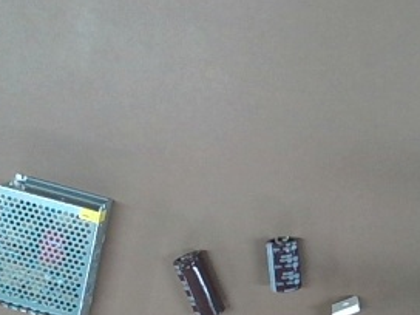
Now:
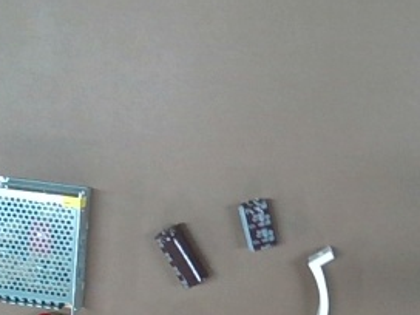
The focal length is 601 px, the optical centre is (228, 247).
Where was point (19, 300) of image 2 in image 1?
[22, 307]
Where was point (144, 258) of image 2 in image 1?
[158, 281]
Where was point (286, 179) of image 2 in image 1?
[321, 220]
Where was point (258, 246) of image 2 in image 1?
[282, 288]
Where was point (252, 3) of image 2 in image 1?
[312, 29]
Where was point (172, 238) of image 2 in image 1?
[192, 266]
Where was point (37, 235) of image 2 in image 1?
[50, 244]
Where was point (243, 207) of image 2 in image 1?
[271, 245]
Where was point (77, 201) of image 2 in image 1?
[97, 215]
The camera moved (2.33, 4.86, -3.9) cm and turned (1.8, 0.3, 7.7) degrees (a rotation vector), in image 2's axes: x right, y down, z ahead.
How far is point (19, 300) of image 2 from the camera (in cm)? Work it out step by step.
In image 1: (22, 307)
Lens distortion: small
With the camera's turn undone = (22, 307) rotated by (-1.8, -0.3, -7.7) degrees = (29, 354)
Disparity in y = 354 - 300 = 54 px
Pixels from centre = 354 - 247 = 107 px
Depth = (focal length · move down - pixels from centre · move ahead) / disparity = (601 · 4.86 - 107 · (-3.9)) / 54 = (2920.86 - (-417.3)) / 54 = 3338.16 / 54 = 61.8 cm
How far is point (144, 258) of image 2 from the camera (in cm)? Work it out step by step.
In image 1: (158, 281)
Lens distortion: small
With the camera's turn undone = (158, 281) rotated by (-1.8, -0.3, -7.7) degrees = (161, 309)
Disparity in y = 309 - 258 = 51 px
Pixels from centre = 309 - 247 = 62 px
Depth = (focal length · move down - pixels from centre · move ahead) / disparity = (601 · 4.86 - 62 · (-3.9)) / 51 = (2920.86 - (-241.8)) / 51 = 3162.66 / 51 = 62.0 cm
